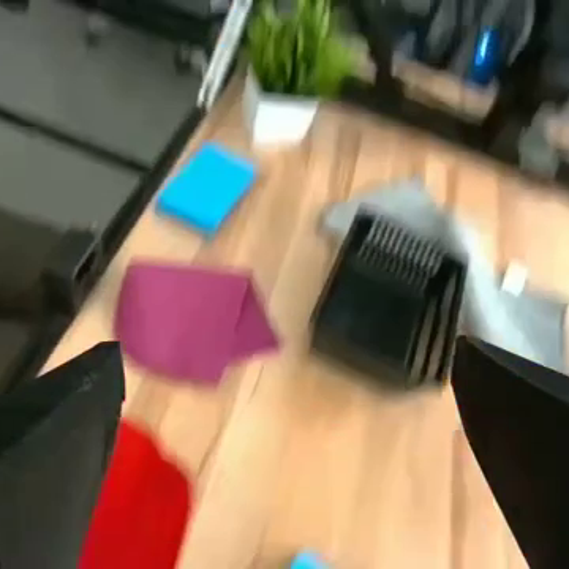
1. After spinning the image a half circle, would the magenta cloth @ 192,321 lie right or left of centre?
right
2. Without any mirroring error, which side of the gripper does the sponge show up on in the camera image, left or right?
left
